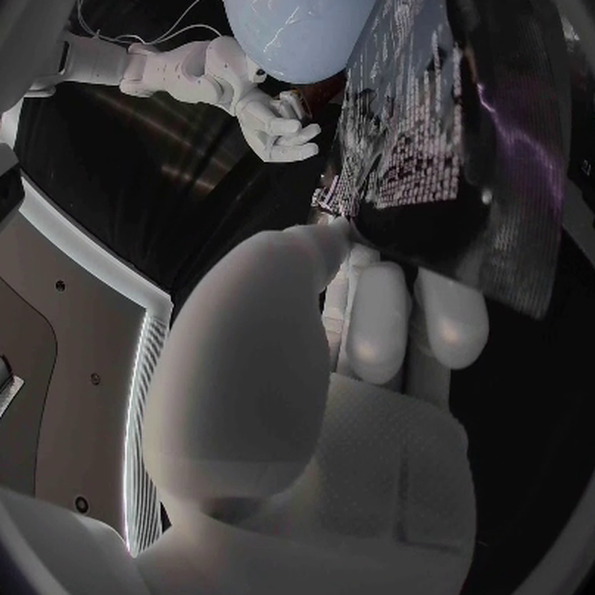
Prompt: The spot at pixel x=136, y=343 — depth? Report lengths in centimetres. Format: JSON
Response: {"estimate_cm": 108.5}

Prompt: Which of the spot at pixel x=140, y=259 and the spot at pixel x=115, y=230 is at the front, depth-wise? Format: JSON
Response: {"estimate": "spot at pixel x=115, y=230"}

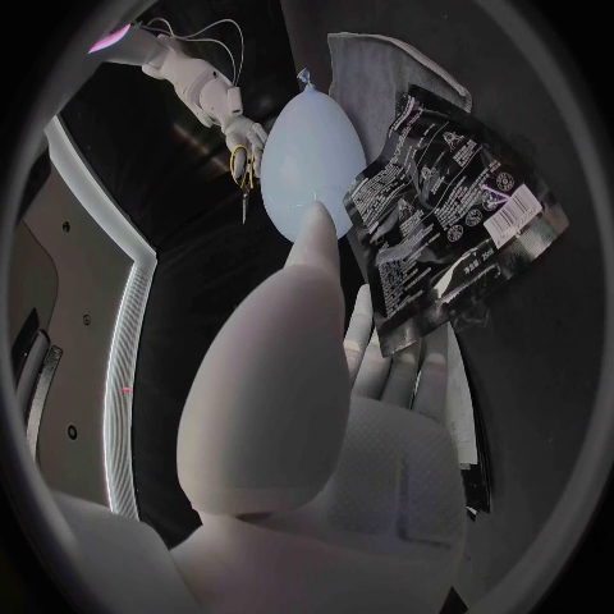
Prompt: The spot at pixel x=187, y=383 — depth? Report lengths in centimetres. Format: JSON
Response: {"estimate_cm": 76.1}

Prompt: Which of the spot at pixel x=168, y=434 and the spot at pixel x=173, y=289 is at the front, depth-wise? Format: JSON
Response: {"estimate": "spot at pixel x=168, y=434"}

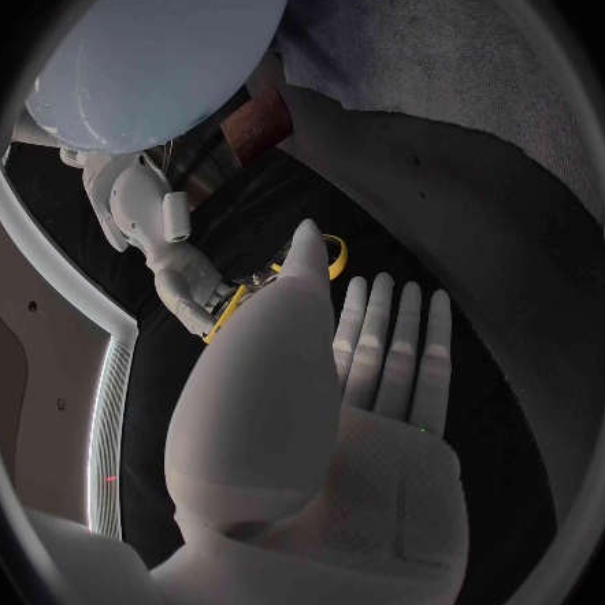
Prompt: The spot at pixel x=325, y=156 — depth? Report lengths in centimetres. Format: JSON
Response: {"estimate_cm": 23.7}

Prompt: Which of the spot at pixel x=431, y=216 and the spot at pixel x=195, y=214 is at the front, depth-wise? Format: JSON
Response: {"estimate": "spot at pixel x=431, y=216"}

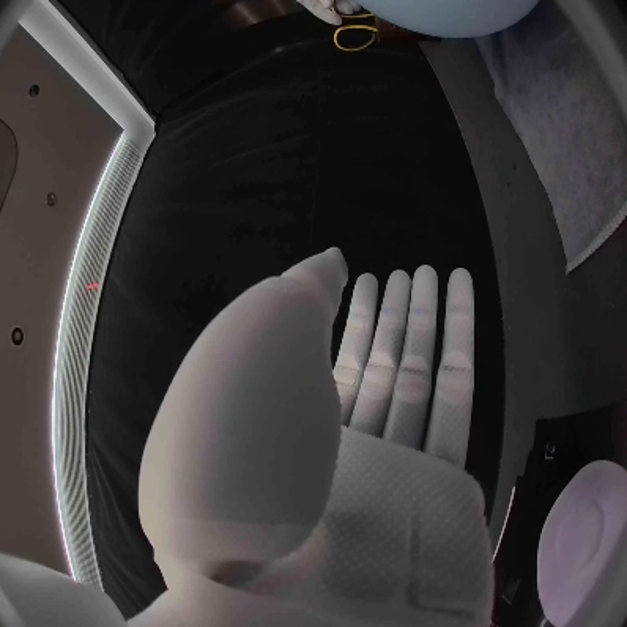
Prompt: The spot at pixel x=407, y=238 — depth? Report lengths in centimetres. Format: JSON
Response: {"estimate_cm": 53.7}

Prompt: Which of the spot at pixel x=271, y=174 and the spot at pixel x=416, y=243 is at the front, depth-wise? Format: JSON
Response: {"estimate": "spot at pixel x=416, y=243"}

